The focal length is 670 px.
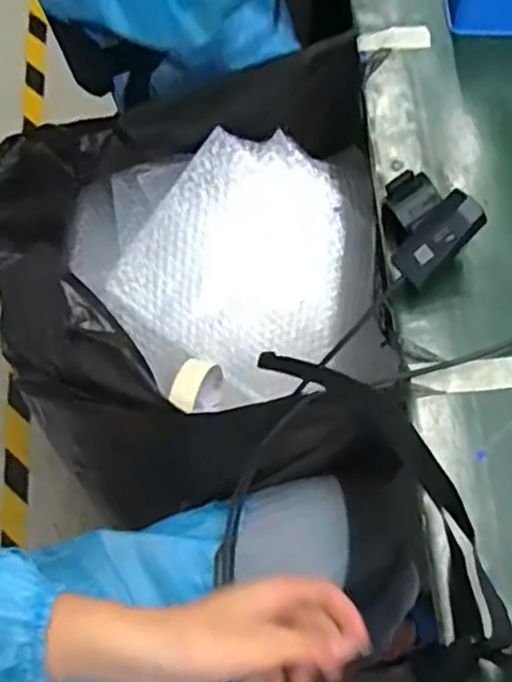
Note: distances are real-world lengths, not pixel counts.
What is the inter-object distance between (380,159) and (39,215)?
15.27 inches

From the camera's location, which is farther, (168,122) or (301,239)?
(168,122)

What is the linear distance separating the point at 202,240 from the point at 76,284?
12.2 cm

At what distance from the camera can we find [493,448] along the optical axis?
17.98 inches

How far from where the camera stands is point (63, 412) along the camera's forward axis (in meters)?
0.734

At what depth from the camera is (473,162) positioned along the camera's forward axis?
0.561 meters

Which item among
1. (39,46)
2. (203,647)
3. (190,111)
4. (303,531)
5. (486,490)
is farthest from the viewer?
(39,46)

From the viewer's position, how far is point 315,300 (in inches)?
25.73

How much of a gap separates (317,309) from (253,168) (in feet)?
0.459

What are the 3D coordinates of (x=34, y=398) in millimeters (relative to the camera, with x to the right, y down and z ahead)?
(-243, 67, 761)

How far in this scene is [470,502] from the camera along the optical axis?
43.9 centimetres

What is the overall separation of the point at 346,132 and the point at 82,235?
0.306 meters

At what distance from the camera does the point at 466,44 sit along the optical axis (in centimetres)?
62.2

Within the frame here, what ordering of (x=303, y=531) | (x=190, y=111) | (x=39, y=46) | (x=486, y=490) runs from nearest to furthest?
(x=486, y=490)
(x=303, y=531)
(x=190, y=111)
(x=39, y=46)

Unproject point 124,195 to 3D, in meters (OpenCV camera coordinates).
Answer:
(-0.135, -0.147, 0.749)

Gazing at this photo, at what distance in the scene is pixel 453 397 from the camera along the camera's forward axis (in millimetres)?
471

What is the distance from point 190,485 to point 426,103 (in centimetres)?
40.6

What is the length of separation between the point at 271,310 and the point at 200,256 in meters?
0.082

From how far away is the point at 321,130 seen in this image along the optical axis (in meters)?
0.755

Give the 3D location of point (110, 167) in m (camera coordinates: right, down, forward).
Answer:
(-0.153, -0.180, 0.777)

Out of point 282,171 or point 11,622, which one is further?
point 282,171

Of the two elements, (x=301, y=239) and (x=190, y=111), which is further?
(x=190, y=111)

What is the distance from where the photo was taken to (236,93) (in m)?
0.691
